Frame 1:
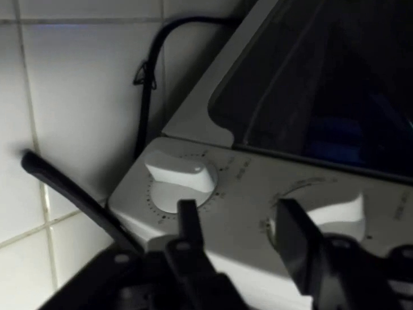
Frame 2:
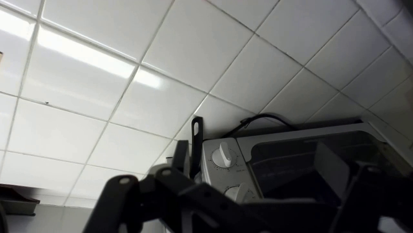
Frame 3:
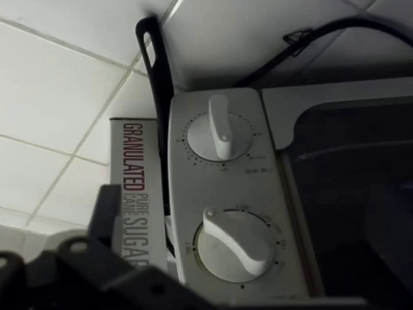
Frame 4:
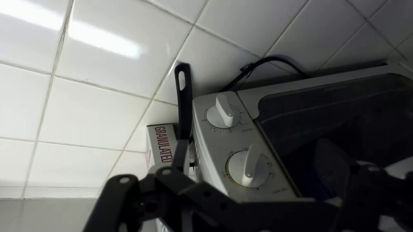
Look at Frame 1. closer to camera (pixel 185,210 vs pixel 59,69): pixel 185,210
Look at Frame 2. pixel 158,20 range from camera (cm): 28.3
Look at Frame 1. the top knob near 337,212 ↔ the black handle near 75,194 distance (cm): 13.9
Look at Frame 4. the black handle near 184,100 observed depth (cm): 31.0
